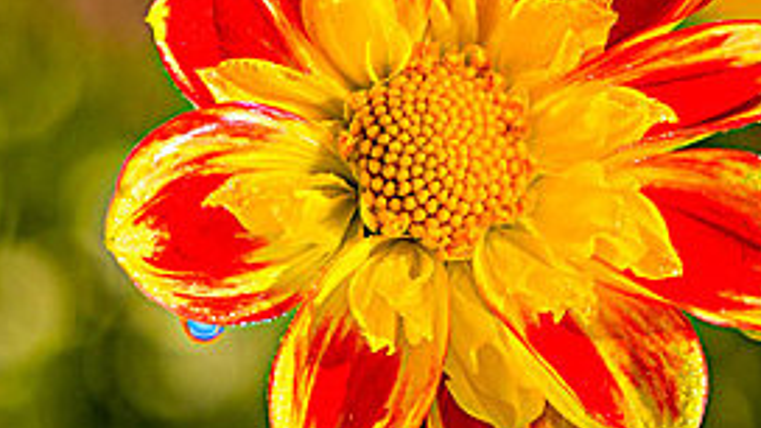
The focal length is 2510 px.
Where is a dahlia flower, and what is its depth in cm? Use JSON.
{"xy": [471, 163], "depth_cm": 28.3}
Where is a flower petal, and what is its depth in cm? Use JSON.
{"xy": [353, 381], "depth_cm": 27.4}
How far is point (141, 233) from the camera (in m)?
0.27
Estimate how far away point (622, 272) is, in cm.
28.6
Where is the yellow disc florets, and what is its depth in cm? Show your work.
Location: (437, 152)
Opposite edges: (435, 250), (440, 51)
Size in pixels = sqrt((440 - 435)^2 + (250 - 51)^2) = 199 px
Actual size ≈ 2.3 cm
Depth = focal length * actual size / size in pixels = 2510 * 2.3 / 199 = 29.0 cm
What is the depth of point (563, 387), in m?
0.28
